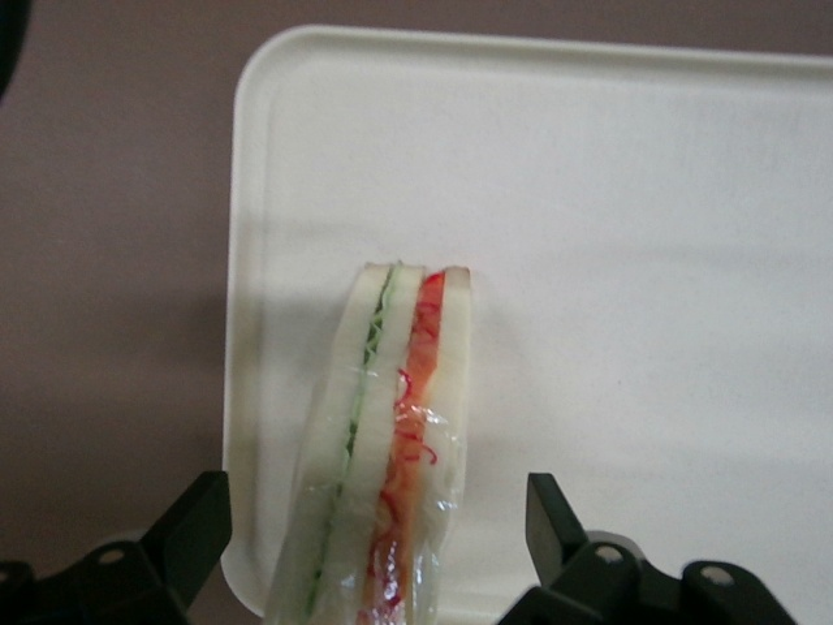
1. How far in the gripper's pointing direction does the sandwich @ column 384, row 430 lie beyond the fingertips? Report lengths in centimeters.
1.1
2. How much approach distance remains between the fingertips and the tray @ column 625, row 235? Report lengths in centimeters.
6.8
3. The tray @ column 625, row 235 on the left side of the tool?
No
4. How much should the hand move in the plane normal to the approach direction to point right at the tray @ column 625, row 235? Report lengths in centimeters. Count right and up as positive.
10.1, 7.9
